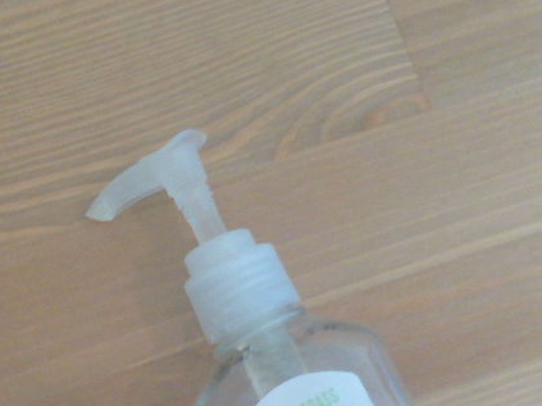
### Compute the depth of the surface at (319, 205) in camera coordinates. (Unit: cm)
23.9

### Report the depth value at the surface at (345, 301). (Unit: cm)
23.2

### Guess how far the surface at (109, 72) is from the lens. (Unit: cm)
25.2

### What's the z-distance of the surface at (346, 109) from the camera in cm?
24.8

### How much distance separates the camera from the surface at (317, 293) in cm?
23.2

### Checking: how far is the surface at (92, 231) from my camera right now in cm?
23.9

